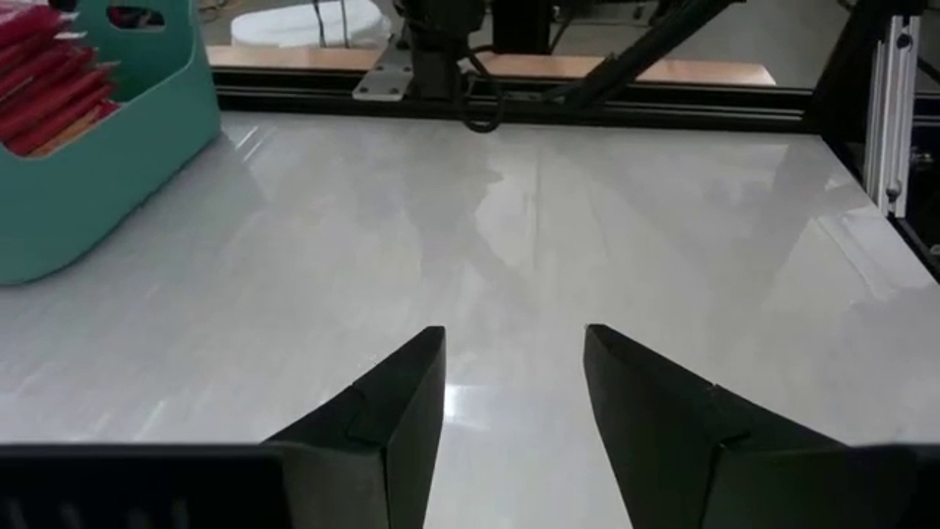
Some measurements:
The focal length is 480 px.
The distance from the fingertips to the red popcorn bag at (27, 141) is 40.3 cm.
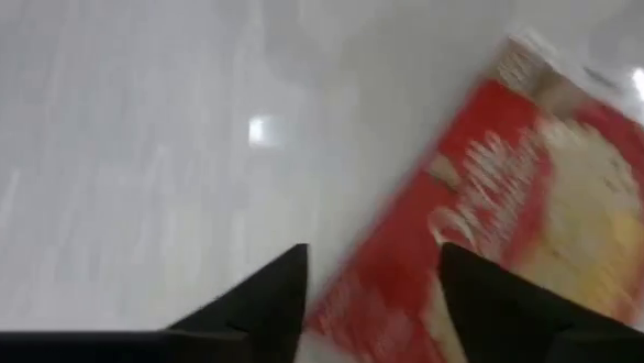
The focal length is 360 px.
The distance from the fingertips to the popcorn bag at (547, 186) is 8.8 cm.
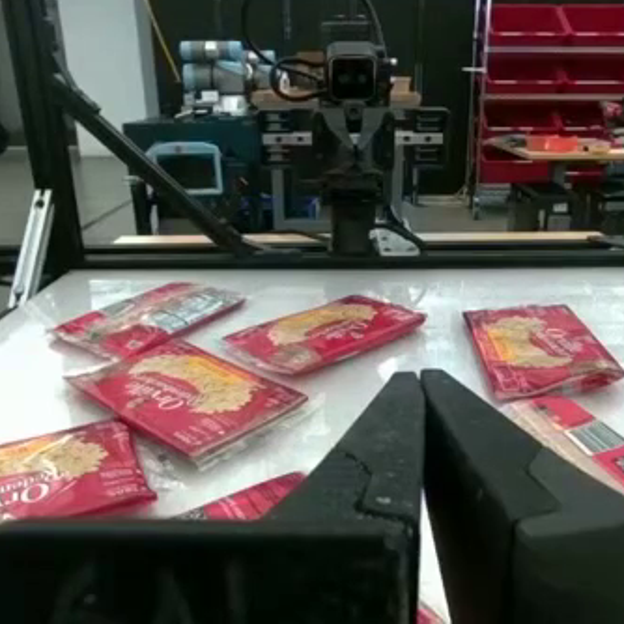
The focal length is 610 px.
The distance from the fingertips to the red popcorn bag at (309, 340) is 41.1 cm.
